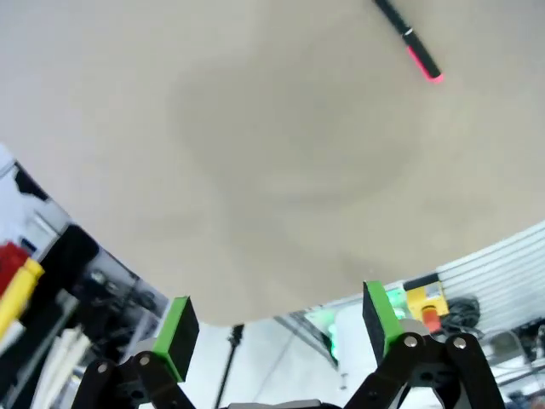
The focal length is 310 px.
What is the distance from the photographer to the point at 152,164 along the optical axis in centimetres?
31.3

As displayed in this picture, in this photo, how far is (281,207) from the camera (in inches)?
12.84

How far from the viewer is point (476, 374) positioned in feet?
0.230

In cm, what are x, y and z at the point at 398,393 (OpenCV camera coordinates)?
(3.6, 5.3, 7.4)

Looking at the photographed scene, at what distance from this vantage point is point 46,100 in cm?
27.2

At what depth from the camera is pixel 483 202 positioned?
0.279 meters

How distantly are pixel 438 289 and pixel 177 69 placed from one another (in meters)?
0.561

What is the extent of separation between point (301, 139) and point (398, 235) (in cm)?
15.7

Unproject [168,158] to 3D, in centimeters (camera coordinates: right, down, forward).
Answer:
(-10.9, -5.5, 30.4)

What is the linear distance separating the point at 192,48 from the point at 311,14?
10.0cm

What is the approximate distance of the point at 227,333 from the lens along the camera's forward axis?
4.840ft

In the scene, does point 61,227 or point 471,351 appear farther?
point 61,227

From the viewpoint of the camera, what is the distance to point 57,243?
1232mm

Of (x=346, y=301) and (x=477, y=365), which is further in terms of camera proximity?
(x=346, y=301)

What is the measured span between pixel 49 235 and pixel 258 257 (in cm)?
249.4

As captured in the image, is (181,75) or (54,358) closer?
(181,75)

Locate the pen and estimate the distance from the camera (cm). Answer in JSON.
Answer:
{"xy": [409, 40], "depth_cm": 19.0}

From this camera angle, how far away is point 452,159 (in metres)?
0.256
